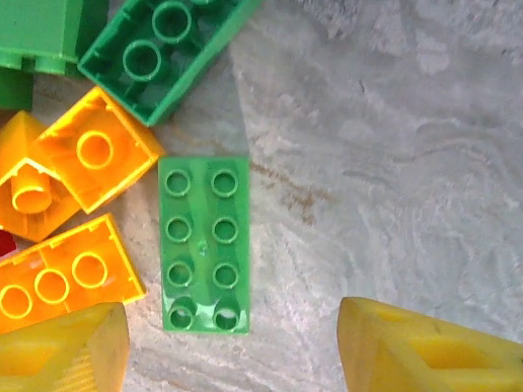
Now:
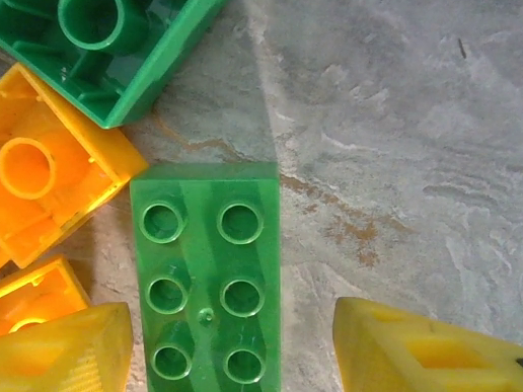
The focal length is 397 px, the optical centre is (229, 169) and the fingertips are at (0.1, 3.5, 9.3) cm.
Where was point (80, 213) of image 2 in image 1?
[128, 177]
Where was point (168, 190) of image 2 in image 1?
[182, 164]
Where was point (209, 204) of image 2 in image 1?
[206, 173]
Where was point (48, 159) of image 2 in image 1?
[109, 145]
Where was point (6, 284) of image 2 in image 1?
[71, 228]
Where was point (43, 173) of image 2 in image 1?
[105, 153]
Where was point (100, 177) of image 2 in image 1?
[141, 156]
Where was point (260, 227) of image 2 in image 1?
[237, 185]
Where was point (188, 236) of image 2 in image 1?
[192, 193]
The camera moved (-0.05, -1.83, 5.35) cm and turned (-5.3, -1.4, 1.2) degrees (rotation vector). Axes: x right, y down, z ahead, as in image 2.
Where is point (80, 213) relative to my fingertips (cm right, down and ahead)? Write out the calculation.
Match in image 1: (128, 177)
Lens distortion: small
Corrected for the turn = (128, 177) rotated by (5.3, 1.4, -1.2) degrees = (138, 142)
Disparity in y = 142 - 213 = -71 px
Pixels from centre = 142 - 169 = -27 px
Depth = (focal length · move down - pixels from centre · move ahead) / disparity = (397 · (-1.83) - (-27) · 5.35) / (-71) = (-726.51 - (-144.45)) / (-71) = -582.06 / (-71) = 8.2 cm
Right of the camera = (x - centre x) · depth / focal length = (80 - 229) · 8.2 / 397 = -3.1 cm
Down from the camera = (y - centre y) · depth / focal length = (213 - 169) · 8.2 / 397 = 0.9 cm
From the fingertips = (right, down, depth) - fingertips = (-3.1, 0.9, 8.2) - (0.1, 3.5, 9.3) = (-3.2, -2.6, -1.1) cm
Between the fingers? no
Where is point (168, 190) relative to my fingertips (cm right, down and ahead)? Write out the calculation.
Match in image 1: (182, 164)
Lens distortion: small
Corrected for the turn = (182, 164) rotated by (5.3, 1.4, -1.2) degrees = (191, 128)
Disparity in y = 128 - 190 = -62 px
Pixels from centre = 128 - 169 = -41 px
Depth = (focal length · move down - pixels from centre · move ahead) / disparity = (397 · (-1.83) - (-41) · 5.35) / (-62) = (-726.51 - (-219.35)) / (-62) = -507.16 / (-62) = 8.2 cm
Right of the camera = (x - centre x) · depth / focal length = (168 - 229) · 8.2 / 397 = -1.3 cm
Down from the camera = (y - centre y) · depth / focal length = (190 - 169) · 8.2 / 397 = 0.4 cm
From the fingertips = (right, down, depth) - fingertips = (-1.3, 0.4, 8.2) - (0.1, 3.5, 9.3) = (-1.4, -3.1, -1.1) cm
Between the fingers? no
